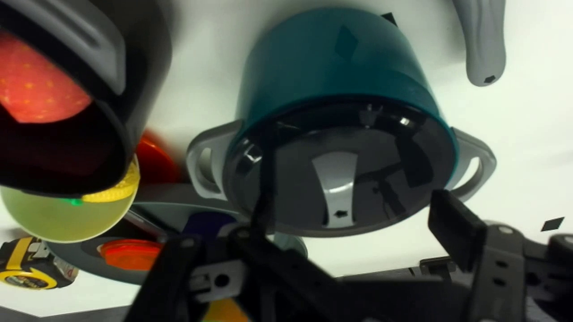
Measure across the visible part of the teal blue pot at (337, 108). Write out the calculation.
Actual span ≈ 12.2 cm
Edge pixels: (252, 49), (385, 225)
Span in pixels = √((385 - 252)² + (225 - 49)²) = 221 px
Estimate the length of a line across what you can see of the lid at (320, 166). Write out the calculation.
Actual span ≈ 10.5 cm
Edge pixels: (224, 168), (454, 164)
Span in pixels = √((454 - 224)² + (168 - 164)²) = 230 px
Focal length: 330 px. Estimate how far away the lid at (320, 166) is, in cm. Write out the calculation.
Depth = focal length · actual span / span in pixels = 330 · 10.5 / 230 = 15.1 cm
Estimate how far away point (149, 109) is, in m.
0.152
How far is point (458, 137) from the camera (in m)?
0.144
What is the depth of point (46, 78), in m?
0.153
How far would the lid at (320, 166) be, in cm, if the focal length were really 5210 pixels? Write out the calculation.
Depth = focal length · actual span / span in pixels = 5210 · 10.5 / 230 = 237.8 cm
